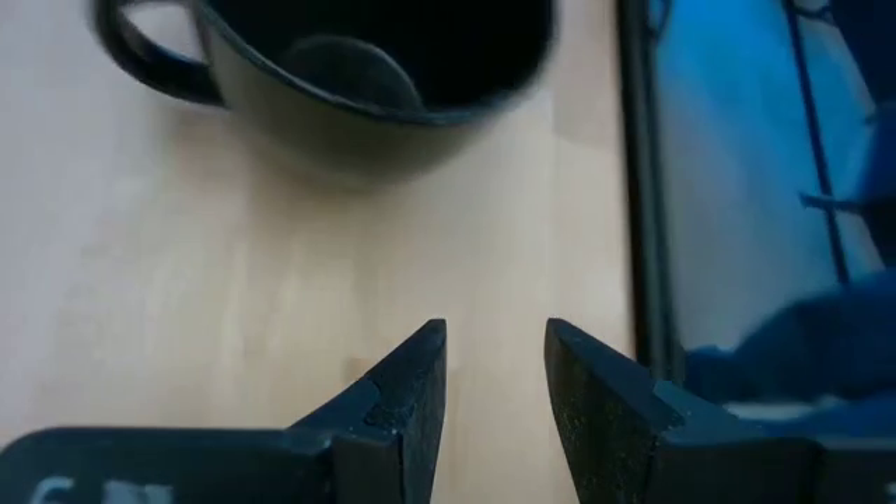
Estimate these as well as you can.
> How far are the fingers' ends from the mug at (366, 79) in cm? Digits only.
15.1
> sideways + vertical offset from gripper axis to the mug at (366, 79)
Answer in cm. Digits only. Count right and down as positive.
(-5.0, -6.1)
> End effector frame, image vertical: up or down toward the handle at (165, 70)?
up
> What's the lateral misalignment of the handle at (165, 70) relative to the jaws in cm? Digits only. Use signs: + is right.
-10.8
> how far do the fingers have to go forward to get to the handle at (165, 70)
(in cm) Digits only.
6.9
